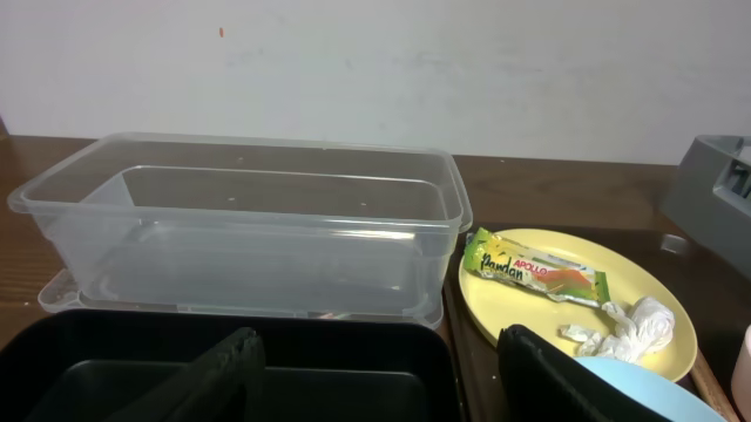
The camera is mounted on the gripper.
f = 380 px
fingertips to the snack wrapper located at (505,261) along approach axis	232mm
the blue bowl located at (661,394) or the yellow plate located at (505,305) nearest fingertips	The blue bowl
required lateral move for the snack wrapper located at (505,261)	Right
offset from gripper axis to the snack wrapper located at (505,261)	Right 120mm; down 128mm
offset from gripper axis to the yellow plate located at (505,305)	Right 111mm; down 148mm
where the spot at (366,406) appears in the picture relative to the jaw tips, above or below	Below
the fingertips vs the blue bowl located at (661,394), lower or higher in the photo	Higher
